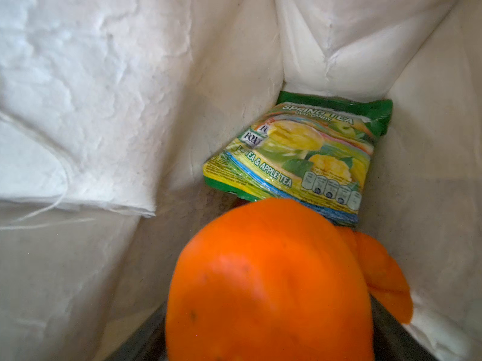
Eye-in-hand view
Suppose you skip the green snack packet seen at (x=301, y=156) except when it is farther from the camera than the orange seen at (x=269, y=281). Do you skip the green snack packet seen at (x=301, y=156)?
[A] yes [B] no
B
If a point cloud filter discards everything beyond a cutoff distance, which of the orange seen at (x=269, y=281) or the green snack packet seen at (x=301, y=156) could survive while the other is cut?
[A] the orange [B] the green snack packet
A
